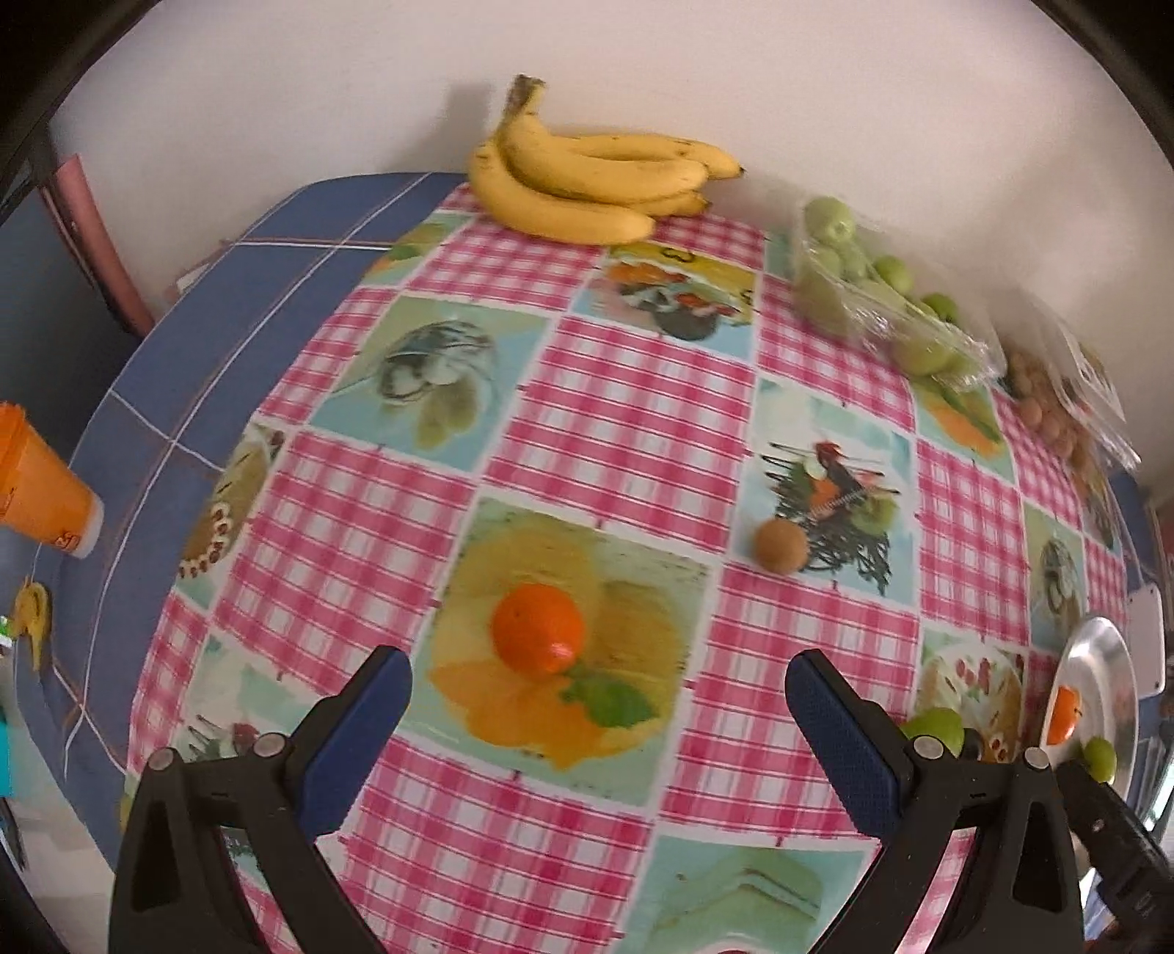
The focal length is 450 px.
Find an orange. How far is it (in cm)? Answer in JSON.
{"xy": [536, 627], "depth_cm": 16.1}
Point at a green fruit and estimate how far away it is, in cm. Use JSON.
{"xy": [829, 220], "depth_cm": 24.8}
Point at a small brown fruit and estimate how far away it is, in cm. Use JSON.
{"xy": [780, 541], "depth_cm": 19.0}
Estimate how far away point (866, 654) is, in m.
0.189
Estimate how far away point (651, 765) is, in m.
0.167
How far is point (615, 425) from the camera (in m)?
0.231
